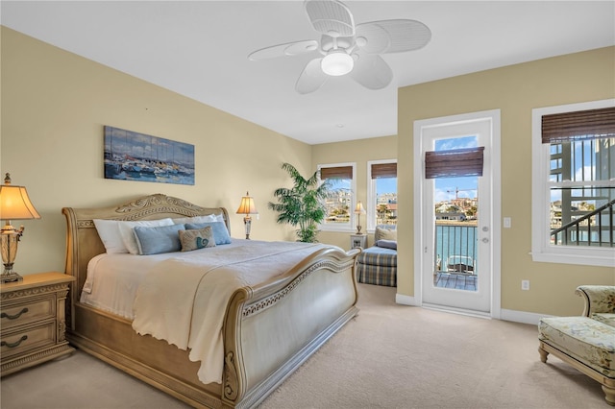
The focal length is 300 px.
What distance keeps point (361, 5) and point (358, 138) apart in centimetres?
438

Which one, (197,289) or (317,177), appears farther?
(317,177)

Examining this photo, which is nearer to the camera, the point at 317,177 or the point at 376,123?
the point at 376,123

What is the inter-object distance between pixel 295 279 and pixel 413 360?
122 cm

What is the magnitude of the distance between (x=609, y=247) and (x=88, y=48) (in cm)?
546

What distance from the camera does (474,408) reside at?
1888 millimetres

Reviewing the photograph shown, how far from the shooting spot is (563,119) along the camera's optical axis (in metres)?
3.10

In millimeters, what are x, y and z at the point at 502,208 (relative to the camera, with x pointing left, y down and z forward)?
(-2184, 49, 3373)

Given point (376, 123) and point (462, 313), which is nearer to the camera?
point (462, 313)

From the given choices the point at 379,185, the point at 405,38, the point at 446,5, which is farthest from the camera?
the point at 379,185

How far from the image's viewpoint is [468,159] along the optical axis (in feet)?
11.8

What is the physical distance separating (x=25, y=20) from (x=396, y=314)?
4524 millimetres

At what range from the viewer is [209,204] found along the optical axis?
4.47m

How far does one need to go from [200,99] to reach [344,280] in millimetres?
3136

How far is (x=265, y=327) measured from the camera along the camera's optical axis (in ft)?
6.59

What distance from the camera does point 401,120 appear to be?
3922mm

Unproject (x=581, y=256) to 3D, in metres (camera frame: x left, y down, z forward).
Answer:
(-2.76, 0.53, 3.02)

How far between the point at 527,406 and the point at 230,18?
350cm

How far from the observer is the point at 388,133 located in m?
6.18

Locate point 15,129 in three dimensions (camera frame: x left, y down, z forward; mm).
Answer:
(2536, -656, 2613)

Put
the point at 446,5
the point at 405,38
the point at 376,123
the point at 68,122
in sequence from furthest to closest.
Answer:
the point at 376,123, the point at 68,122, the point at 446,5, the point at 405,38

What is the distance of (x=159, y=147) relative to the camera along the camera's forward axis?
376 cm

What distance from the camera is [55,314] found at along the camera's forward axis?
8.25 feet
